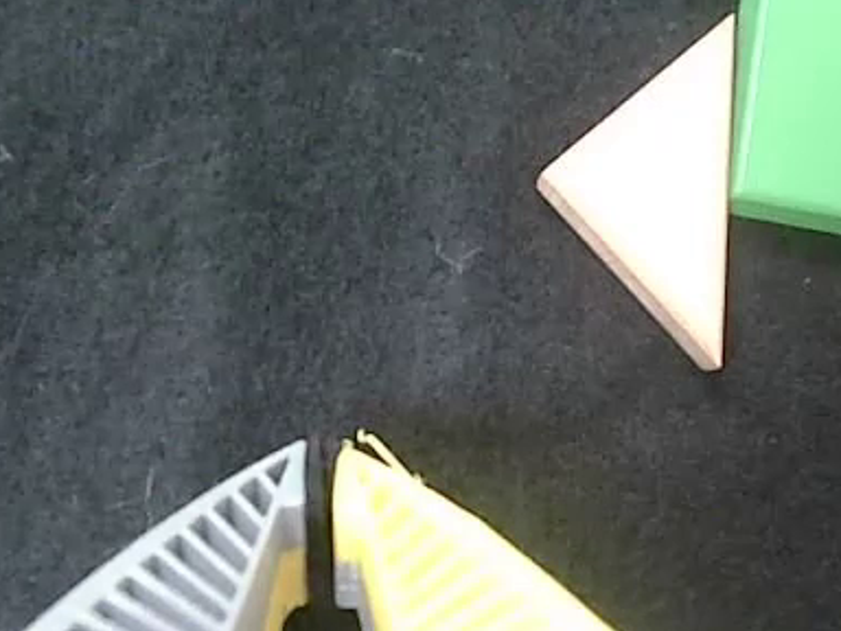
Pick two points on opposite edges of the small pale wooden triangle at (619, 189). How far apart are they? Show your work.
Real span ≈ 2.6 cm
Edges: (537, 187), (727, 193)
Span in the image = √((727 − 537)² + (193 − 187)²) = 190 px
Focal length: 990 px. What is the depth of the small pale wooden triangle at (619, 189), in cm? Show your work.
Depth = focal length × real span / span in the image = 990 × 2.6 / 190 = 13.5 cm
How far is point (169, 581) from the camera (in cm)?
10.4
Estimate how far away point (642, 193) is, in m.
0.138
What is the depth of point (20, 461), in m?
0.137
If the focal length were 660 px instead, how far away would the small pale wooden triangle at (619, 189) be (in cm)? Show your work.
Depth = focal length × real span / span in the image = 660 × 2.6 / 190 = 9.0 cm
